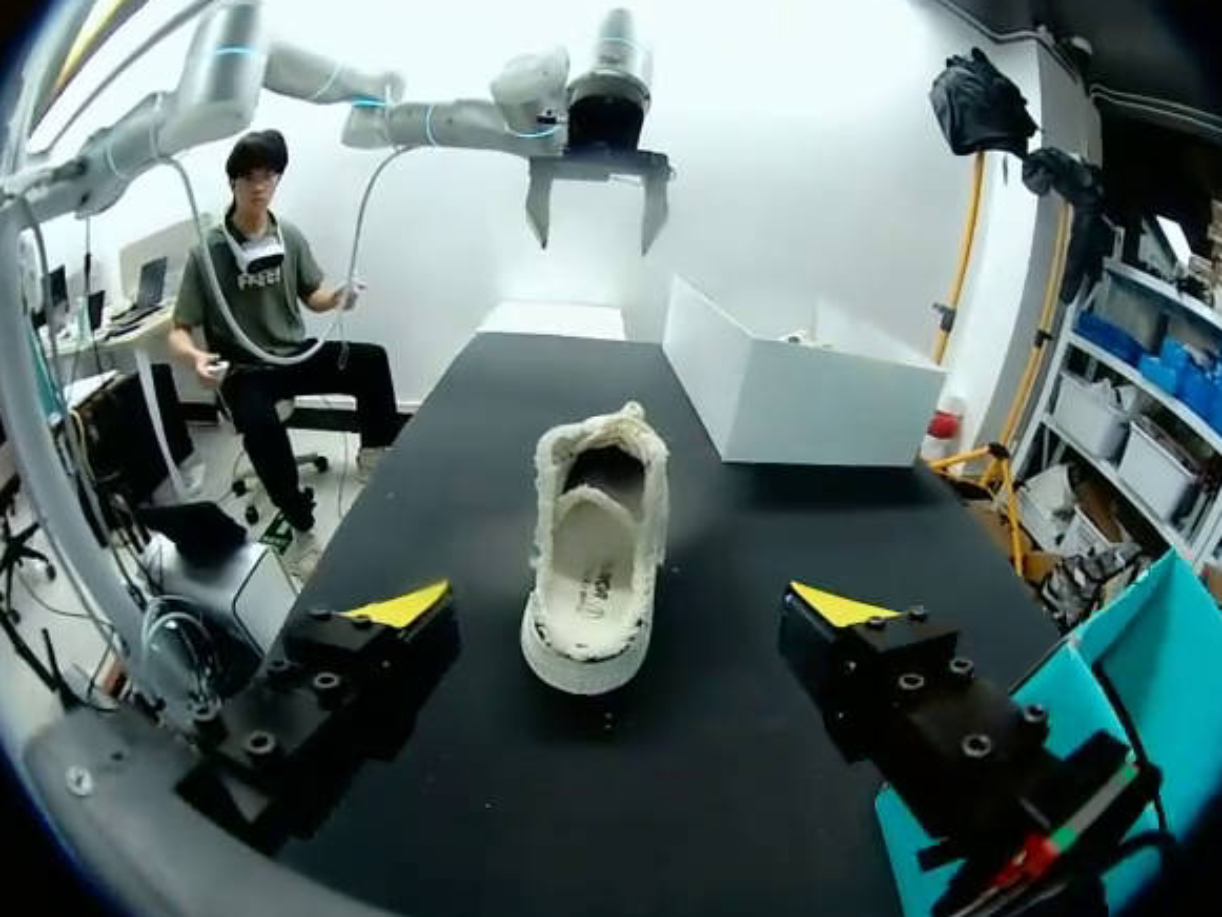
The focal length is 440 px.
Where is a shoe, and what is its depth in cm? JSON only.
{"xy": [589, 493], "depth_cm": 27.6}
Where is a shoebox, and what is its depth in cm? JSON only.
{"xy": [791, 379], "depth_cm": 43.2}
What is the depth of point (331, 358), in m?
1.201
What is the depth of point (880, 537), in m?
0.381
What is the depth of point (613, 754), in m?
0.193
